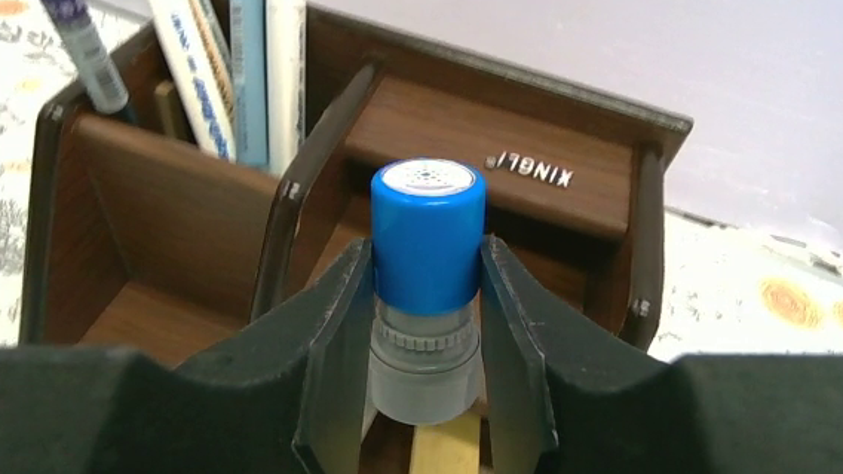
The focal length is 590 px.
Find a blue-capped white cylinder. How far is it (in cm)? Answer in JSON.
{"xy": [426, 199], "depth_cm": 12.8}
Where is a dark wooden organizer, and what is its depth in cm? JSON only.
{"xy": [162, 244], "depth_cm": 20.1}
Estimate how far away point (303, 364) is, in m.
0.072
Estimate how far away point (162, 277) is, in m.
0.217
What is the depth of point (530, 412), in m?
0.068
